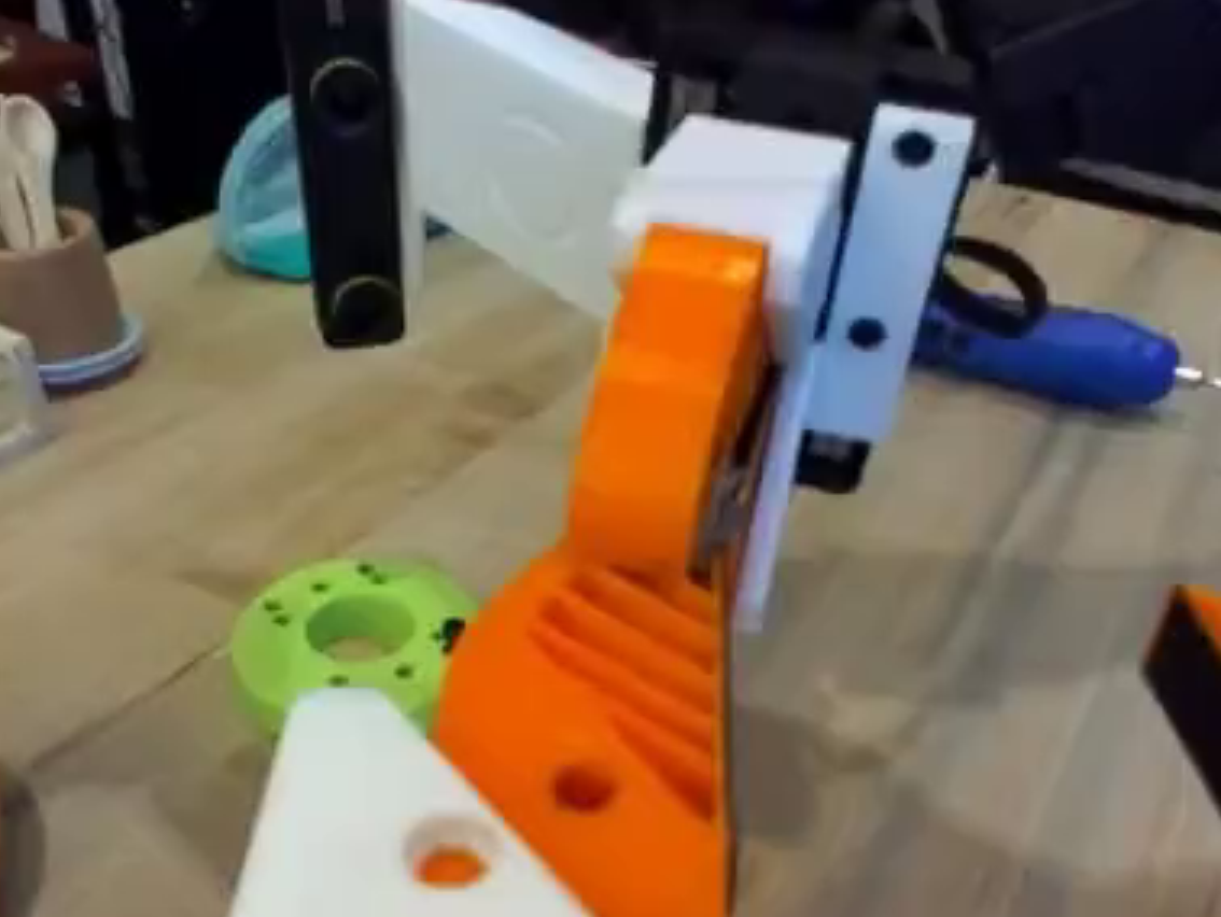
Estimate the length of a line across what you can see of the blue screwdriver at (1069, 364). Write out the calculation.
True span ≈ 4.7 cm
Opposite edges: (1062, 402), (1080, 311)
Span in the image = √((1080 - 1062)² + (402 - 311)²) = 93 px
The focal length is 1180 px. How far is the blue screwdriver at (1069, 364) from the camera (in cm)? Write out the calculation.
Distance = focal length · true span / span in the image = 1180 · 4.7 / 93 = 59.6 cm
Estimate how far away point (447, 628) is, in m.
0.41
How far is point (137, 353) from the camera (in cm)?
60.6
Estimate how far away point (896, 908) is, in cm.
35.4
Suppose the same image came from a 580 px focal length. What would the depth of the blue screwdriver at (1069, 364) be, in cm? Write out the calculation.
Distance = focal length · true span / span in the image = 580 · 4.7 / 93 = 29.3 cm
